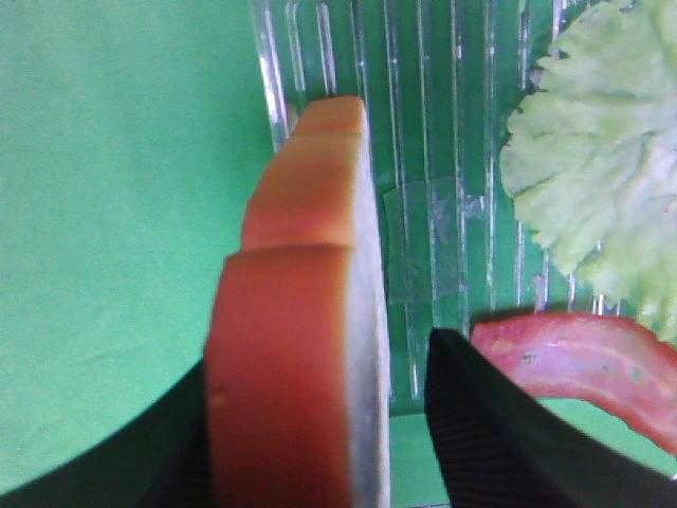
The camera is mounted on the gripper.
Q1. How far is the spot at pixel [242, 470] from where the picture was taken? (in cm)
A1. About 6.9 cm.

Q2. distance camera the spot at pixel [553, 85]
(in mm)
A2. 180 mm or so.

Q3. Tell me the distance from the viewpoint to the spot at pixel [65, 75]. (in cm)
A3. About 17.5 cm from the camera.

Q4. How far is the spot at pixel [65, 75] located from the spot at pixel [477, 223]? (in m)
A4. Close to 0.154 m.

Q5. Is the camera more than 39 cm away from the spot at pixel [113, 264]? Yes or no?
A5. no

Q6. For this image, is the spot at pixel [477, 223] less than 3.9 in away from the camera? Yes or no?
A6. no

